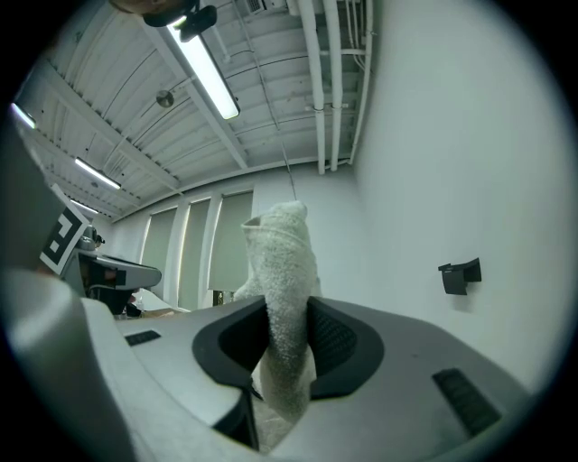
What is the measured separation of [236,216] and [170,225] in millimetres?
1714

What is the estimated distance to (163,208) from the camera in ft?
8.506

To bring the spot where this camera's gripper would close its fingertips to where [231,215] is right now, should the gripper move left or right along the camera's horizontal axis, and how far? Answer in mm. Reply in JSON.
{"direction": "left", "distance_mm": 935}

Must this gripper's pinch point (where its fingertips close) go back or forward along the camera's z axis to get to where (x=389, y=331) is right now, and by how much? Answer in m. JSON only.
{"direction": "back", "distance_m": 0.061}

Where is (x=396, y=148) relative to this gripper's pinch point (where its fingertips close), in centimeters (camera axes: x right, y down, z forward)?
(85.9, -64.2, 71.3)

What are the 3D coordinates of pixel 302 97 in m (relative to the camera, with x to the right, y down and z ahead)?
(0.186, -1.505, 1.268)

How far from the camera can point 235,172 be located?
2.178 metres

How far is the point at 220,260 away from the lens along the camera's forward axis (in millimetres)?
1947

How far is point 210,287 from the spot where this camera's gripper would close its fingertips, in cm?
228.3

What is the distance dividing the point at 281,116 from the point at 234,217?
165.7 cm

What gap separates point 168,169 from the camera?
6.751 feet

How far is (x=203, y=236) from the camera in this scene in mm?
2077

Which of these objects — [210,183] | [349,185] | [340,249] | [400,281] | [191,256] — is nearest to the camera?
[400,281]

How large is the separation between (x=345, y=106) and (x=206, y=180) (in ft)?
8.038

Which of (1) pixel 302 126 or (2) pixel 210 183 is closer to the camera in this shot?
(1) pixel 302 126

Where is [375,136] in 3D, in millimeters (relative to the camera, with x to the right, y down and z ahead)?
(885, -874, 1095)

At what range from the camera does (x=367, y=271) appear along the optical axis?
1.416 meters

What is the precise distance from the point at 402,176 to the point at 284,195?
152.5 centimetres

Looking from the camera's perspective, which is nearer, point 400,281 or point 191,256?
point 400,281

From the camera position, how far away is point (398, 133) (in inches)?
28.79

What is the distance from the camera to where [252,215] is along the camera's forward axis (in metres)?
2.032

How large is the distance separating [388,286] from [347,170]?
1705mm

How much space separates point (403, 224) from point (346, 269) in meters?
0.837

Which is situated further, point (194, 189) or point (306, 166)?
point (194, 189)

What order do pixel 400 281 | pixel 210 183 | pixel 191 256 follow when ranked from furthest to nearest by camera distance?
1. pixel 210 183
2. pixel 191 256
3. pixel 400 281

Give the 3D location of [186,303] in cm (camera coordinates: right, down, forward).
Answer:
(-175.9, 140.5, 184.8)

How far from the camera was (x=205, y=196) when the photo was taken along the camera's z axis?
2430 millimetres
